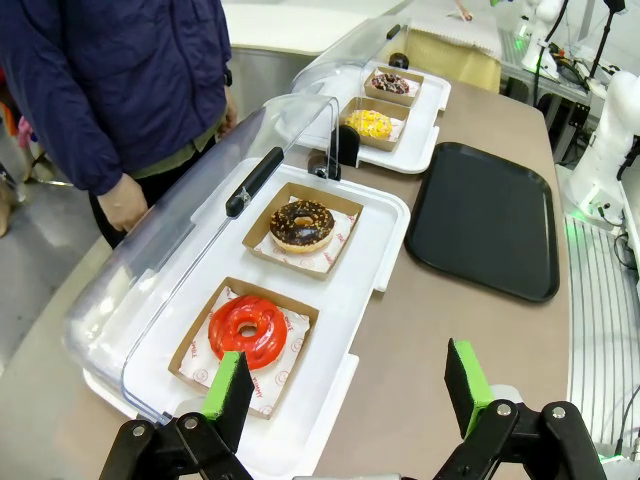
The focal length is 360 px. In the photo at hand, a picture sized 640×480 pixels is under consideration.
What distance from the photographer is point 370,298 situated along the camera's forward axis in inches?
18.78

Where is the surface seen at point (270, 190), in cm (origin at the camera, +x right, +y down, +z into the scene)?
(-8.3, -9.2, 60.0)

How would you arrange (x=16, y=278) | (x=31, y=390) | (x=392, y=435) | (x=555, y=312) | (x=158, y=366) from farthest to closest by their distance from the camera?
1. (x=16, y=278)
2. (x=31, y=390)
3. (x=555, y=312)
4. (x=158, y=366)
5. (x=392, y=435)

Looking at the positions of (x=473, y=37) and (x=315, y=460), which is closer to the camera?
(x=315, y=460)

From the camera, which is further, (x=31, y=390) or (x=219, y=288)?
(x=31, y=390)

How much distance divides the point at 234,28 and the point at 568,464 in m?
1.505

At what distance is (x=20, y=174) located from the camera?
6.524 feet

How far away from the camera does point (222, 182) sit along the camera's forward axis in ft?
1.101

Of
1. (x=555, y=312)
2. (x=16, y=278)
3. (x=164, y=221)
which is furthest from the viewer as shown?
(x=16, y=278)

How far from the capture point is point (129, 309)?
256 mm

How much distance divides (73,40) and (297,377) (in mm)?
595

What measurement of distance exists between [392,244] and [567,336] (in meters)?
0.307

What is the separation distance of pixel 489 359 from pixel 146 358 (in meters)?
0.438

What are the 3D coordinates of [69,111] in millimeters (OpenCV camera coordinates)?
(-377, -202, 428)

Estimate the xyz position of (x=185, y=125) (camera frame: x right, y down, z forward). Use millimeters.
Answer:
(-266, -237, 659)

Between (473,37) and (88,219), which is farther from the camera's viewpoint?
(88,219)

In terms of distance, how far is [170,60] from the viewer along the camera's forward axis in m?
0.555

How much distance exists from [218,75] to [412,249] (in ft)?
1.708

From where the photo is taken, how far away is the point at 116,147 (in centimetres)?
58.8

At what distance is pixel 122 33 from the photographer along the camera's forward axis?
1.481ft

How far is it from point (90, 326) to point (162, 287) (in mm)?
70

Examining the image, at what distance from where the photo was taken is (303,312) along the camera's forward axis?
43.4 cm

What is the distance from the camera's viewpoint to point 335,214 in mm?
563
